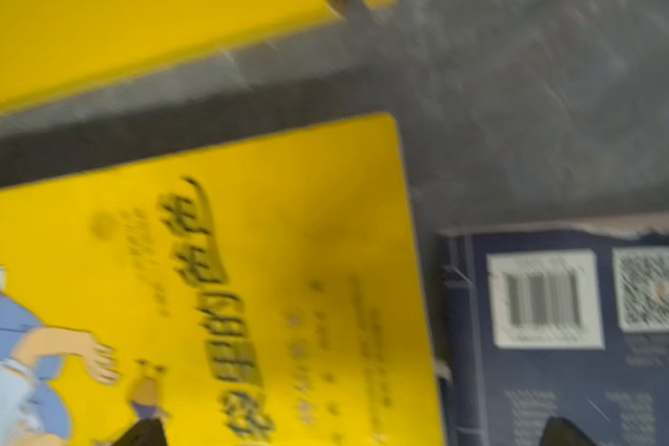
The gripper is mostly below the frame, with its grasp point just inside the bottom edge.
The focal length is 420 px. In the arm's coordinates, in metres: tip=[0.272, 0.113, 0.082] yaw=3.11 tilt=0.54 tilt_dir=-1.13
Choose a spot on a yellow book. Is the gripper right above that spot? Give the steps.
Yellow book: at (197, 290)
Where the gripper would land: (376, 382)
Offset right in the picture ≈ -0.060 m
Offset up in the picture ≈ 0.023 m
Picture right, in the arm's axes = (cos(yaw), sin(yaw)) = (cos(3.11), sin(3.11)) = (-1.000, 0.032)
Picture up, in the arm's axes = (-sin(yaw), cos(yaw)) = (-0.032, -1.000)
Move = offset right · picture right + offset up · picture up = -0.060 · (-1.000, 0.032) + 0.023 · (-0.032, -1.000) = (0.059, -0.025) m
New position = tip + move = (0.272, 0.113) + (0.059, -0.025) = (0.331, 0.088) m
Distance to move = √(0.059² + (-0.025)²) = 0.064 m
Lined up (within 0.02 m)? 0.064 ≥ 0.02, so no
